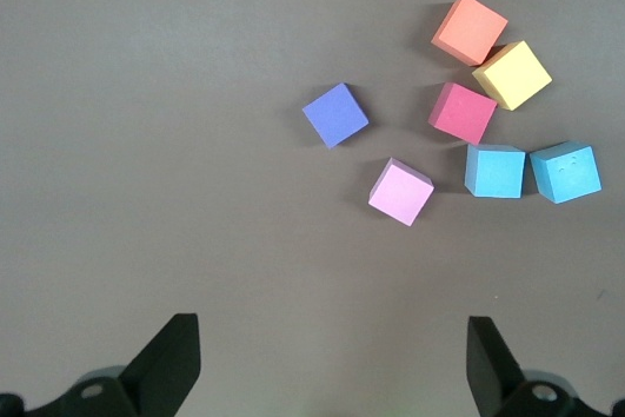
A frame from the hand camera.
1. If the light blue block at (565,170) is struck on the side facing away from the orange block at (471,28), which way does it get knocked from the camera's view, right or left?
Left
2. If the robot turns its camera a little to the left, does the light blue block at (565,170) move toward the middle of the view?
No
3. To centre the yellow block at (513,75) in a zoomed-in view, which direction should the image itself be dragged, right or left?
Left
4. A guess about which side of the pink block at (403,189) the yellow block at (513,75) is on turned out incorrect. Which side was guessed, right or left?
Left
